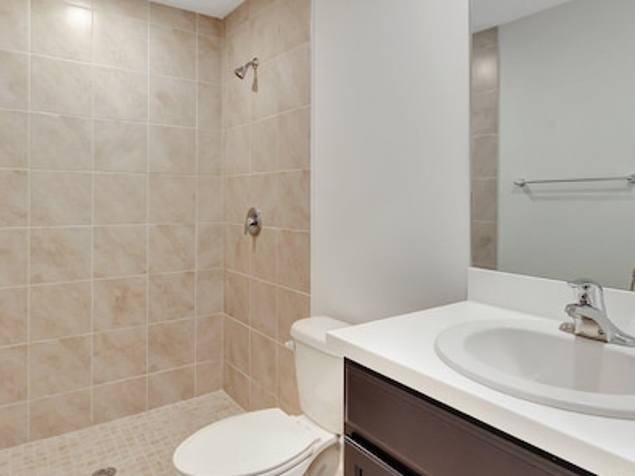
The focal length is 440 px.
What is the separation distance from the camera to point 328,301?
1929 mm

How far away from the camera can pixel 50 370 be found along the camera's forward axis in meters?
2.23

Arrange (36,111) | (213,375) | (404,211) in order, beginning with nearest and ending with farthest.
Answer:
(404,211), (36,111), (213,375)

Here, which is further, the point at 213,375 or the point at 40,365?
the point at 213,375

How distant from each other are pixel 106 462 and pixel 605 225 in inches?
87.2

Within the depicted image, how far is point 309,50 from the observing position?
1931mm

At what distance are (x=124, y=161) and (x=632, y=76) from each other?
7.21ft

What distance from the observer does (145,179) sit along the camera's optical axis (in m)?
2.40

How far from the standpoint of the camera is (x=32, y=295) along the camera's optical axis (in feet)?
7.06

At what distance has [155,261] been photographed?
2.47 meters

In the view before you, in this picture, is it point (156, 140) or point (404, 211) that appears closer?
point (404, 211)

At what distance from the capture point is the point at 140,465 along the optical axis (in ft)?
6.85

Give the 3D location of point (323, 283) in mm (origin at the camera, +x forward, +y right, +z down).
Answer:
(1950, 24, 191)

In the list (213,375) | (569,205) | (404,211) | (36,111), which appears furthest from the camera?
(213,375)

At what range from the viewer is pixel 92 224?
2266mm

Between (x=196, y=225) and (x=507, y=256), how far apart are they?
1840 mm

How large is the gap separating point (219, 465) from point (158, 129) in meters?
1.76

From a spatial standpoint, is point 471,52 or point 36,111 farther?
point 36,111

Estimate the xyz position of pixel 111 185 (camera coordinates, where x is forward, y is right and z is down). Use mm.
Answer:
(2301, -1098, -284)

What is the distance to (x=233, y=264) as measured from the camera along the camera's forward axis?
2605 millimetres

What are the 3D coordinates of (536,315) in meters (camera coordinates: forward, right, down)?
(1.18, 0.56, 0.19)

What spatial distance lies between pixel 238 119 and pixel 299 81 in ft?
1.96

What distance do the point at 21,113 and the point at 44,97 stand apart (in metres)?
0.13
